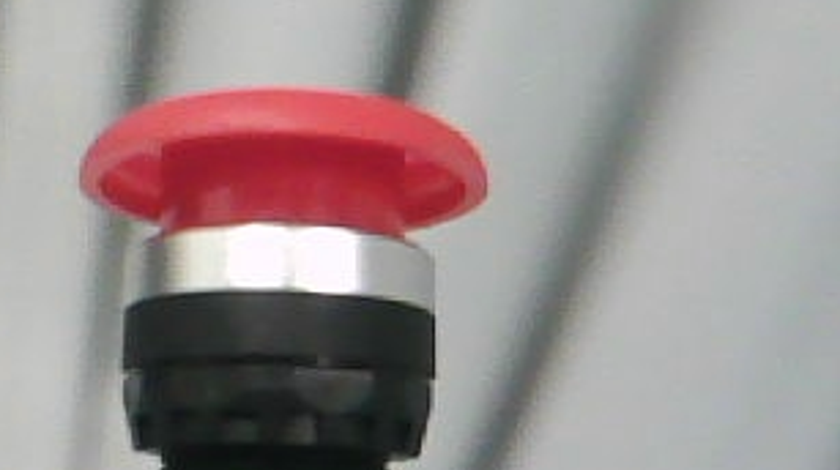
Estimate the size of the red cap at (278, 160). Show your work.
Real size: about 3.7 cm
Endpoints: (86, 156), (482, 165)
Size in pixels = sqrt((482 - 86)^2 + (165 - 156)^2) = 396 px
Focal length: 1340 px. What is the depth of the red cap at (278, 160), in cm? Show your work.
Depth = focal length * real size / size in pixels = 1340 * 3.7 / 396 = 12.5 cm
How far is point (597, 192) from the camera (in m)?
0.530
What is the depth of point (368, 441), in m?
0.115
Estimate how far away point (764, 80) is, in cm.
45.9
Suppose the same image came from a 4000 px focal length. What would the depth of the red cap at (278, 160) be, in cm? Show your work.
Depth = focal length * real size / size in pixels = 4000 * 3.7 / 396 = 37.4 cm
